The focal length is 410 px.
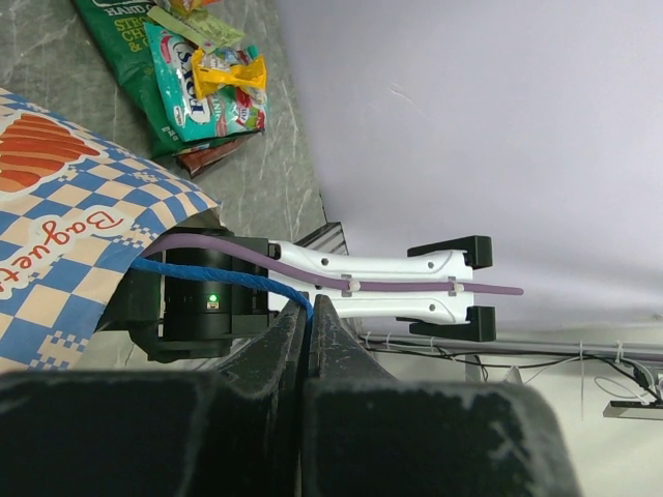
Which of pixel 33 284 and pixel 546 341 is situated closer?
pixel 33 284

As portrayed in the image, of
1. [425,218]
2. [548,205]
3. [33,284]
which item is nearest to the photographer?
[33,284]

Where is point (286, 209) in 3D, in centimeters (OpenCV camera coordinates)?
(-8.5, -8.1, 78.5)

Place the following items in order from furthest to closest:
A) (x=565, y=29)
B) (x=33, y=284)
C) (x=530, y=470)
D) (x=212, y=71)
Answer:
1. (x=565, y=29)
2. (x=212, y=71)
3. (x=33, y=284)
4. (x=530, y=470)

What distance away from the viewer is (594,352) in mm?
767

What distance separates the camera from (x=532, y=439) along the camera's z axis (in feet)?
0.107

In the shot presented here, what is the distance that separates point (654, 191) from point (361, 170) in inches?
20.98

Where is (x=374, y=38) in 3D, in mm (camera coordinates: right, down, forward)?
(85, -413, 783)

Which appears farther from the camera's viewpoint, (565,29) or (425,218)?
(425,218)

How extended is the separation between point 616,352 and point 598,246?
200 millimetres

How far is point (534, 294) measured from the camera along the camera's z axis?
834 mm

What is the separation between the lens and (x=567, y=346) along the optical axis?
796 mm

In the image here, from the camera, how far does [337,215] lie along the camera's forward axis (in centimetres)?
96.4

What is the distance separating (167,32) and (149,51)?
35 millimetres

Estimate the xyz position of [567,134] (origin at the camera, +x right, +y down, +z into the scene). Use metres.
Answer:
(0.414, -0.205, 0.702)

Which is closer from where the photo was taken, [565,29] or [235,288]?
[235,288]

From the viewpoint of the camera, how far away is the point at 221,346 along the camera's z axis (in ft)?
0.878

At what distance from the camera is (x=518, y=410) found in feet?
0.111

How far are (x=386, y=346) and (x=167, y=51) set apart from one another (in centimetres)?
75.2

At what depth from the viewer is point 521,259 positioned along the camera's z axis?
81.9cm

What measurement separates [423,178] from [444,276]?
0.548 metres

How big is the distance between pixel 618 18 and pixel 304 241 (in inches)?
25.18

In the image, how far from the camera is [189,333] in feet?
0.827
